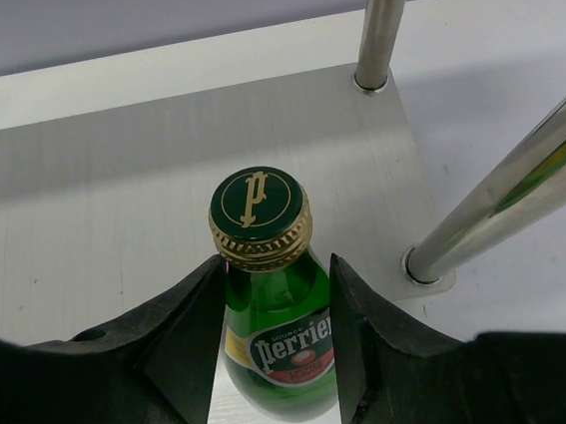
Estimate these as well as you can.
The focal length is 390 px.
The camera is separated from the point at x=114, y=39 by 16 inches.
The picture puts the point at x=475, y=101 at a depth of 15 inches.
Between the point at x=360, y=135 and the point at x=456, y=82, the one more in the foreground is the point at x=360, y=135.
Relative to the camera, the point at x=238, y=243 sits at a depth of 5 inches.
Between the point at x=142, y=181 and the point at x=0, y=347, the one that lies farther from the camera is the point at x=142, y=181.
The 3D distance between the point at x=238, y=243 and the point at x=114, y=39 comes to 15 inches.
